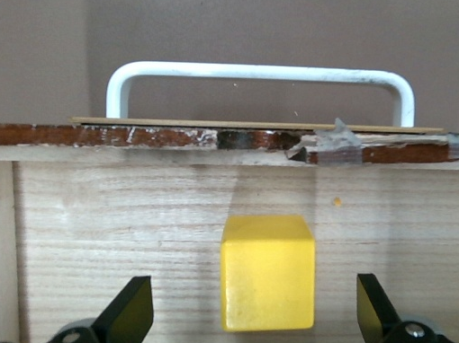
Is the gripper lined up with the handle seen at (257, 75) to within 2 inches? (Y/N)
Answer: N
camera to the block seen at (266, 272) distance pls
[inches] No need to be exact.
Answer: 7 inches
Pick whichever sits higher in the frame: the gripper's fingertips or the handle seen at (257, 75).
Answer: the handle seen at (257, 75)
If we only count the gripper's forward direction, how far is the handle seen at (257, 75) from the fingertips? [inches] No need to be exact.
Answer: 1 inch
